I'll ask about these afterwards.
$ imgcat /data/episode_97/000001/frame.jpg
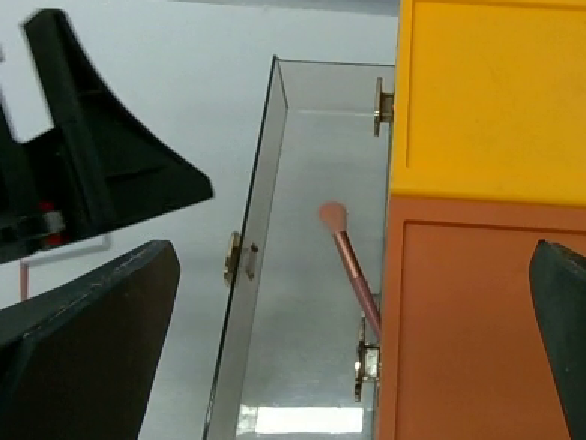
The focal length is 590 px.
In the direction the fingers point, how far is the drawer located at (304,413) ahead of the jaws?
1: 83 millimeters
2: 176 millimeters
1: 83 millimeters
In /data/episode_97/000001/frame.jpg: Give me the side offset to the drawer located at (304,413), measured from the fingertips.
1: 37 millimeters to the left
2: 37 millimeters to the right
1: 37 millimeters to the left
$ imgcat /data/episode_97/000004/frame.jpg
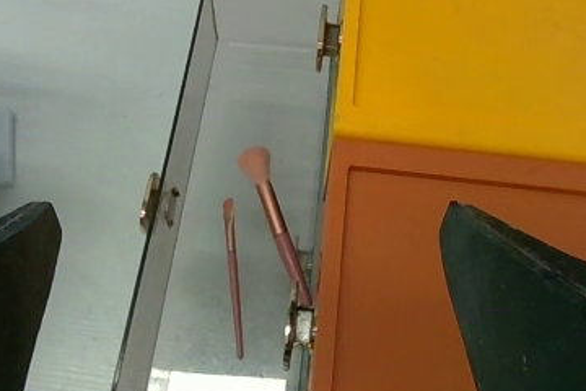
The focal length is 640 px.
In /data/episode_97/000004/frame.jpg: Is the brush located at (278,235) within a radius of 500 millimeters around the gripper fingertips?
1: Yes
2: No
1: Yes
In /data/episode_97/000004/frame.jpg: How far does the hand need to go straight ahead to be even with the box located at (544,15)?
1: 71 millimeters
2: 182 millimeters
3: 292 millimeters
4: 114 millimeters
2: 182 millimeters
